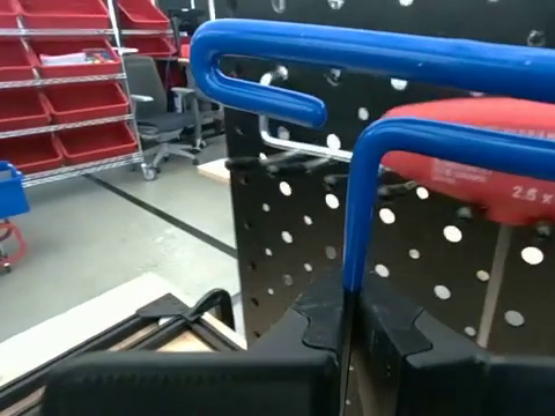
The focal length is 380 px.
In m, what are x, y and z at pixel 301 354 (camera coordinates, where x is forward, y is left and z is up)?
(0.058, -0.004, -0.023)

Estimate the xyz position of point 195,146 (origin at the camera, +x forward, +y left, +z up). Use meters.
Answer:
(3.917, 0.825, 0.634)

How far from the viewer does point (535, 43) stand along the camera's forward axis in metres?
0.093

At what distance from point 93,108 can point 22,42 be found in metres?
0.586

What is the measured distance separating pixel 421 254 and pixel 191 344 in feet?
1.549

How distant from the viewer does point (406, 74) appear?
0.198ft

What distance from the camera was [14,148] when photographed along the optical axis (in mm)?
2817

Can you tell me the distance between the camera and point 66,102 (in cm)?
295.1

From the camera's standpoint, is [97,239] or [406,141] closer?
[406,141]

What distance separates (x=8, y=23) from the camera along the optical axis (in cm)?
264.5

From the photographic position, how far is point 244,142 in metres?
0.176

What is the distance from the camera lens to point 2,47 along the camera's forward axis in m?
2.647

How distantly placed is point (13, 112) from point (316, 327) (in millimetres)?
3339

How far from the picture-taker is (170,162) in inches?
150.01

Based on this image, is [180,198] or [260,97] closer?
[260,97]

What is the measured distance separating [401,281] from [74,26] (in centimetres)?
345.2

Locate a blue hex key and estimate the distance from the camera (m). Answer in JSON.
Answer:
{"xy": [423, 58], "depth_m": 0.058}

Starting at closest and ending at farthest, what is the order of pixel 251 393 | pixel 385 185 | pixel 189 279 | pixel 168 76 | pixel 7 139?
pixel 251 393 < pixel 385 185 < pixel 189 279 < pixel 7 139 < pixel 168 76
